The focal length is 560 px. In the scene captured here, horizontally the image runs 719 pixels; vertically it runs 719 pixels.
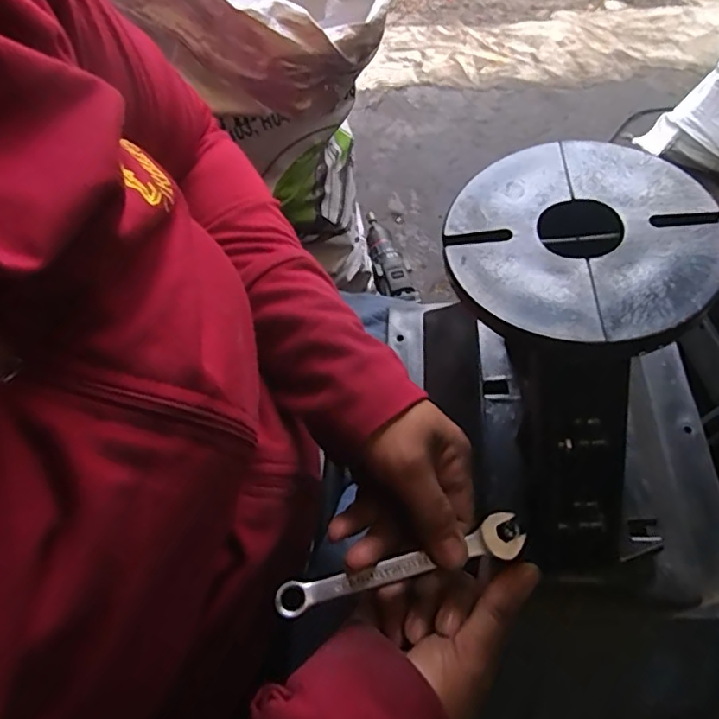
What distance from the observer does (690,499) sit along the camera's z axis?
1.224 feet

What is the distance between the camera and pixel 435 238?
1.135m

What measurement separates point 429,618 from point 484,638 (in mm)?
31

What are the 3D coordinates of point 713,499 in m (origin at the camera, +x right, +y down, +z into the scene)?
(0.239, 0.094, 0.372)

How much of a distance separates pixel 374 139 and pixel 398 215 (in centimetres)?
26.1

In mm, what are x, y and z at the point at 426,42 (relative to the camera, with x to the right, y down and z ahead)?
(201, -950, 1589)

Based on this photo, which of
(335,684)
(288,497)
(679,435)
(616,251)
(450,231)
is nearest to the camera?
(616,251)

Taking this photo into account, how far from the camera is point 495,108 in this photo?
1365 millimetres

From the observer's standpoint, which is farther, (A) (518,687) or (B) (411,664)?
(A) (518,687)

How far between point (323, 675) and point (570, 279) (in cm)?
22.0

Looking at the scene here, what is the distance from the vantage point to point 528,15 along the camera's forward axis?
182.9 cm

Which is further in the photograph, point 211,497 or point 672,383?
point 672,383

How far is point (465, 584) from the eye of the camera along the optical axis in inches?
12.62

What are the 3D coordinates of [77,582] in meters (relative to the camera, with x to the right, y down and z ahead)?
(-0.091, 0.072, 0.195)

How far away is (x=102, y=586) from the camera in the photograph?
20.3 cm

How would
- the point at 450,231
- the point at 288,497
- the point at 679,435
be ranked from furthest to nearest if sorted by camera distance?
the point at 679,435 → the point at 288,497 → the point at 450,231

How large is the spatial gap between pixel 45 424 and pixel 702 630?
0.376m

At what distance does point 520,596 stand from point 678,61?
5.832 feet

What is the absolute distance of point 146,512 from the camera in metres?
0.214

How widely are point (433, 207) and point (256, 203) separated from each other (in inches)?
34.17

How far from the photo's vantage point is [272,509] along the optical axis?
318 mm

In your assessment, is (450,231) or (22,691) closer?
(22,691)

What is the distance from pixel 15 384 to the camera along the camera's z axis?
0.200 meters
